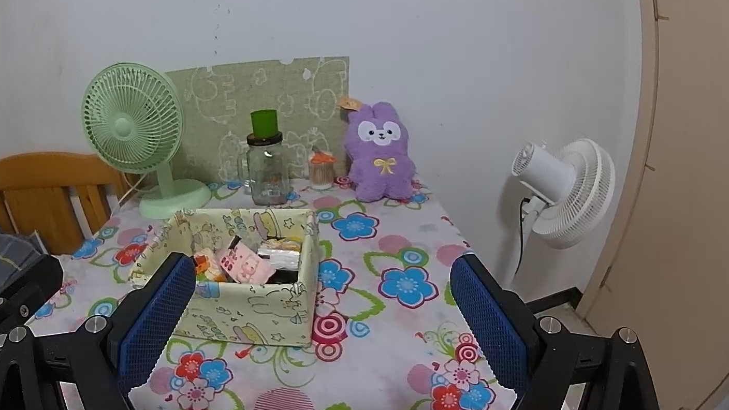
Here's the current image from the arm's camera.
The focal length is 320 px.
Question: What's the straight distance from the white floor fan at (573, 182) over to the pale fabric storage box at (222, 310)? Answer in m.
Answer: About 0.764 metres.

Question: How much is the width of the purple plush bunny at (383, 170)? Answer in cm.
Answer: About 12.1 centimetres.

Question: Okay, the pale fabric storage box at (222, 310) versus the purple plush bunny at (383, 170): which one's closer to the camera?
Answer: The pale fabric storage box.

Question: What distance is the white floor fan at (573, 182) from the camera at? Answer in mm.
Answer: About 584 millimetres.

